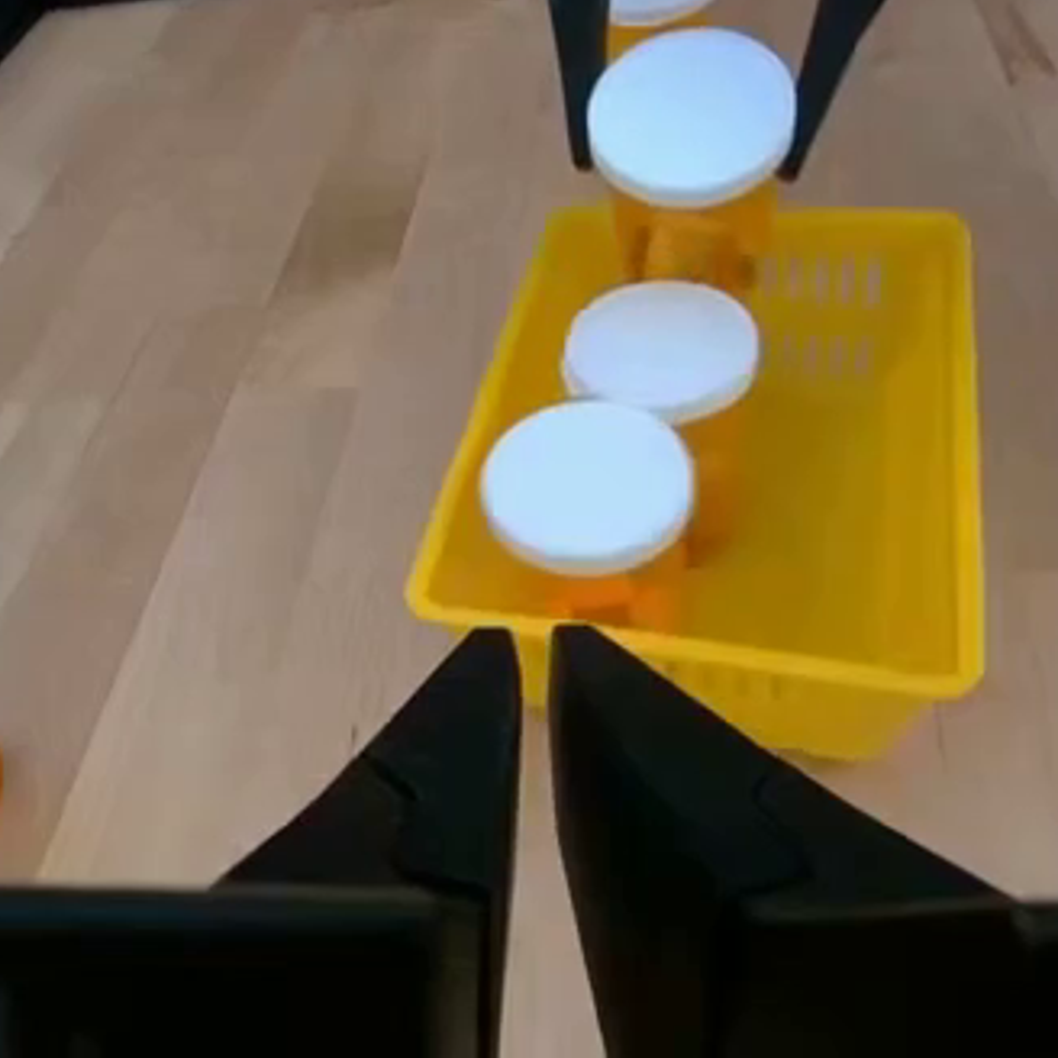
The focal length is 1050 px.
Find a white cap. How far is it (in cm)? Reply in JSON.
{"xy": [588, 466], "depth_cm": 22.5}
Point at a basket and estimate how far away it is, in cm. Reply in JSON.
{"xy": [830, 482], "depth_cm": 29.0}
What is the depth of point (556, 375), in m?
0.277
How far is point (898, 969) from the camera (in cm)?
4.1
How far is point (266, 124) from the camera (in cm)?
49.0
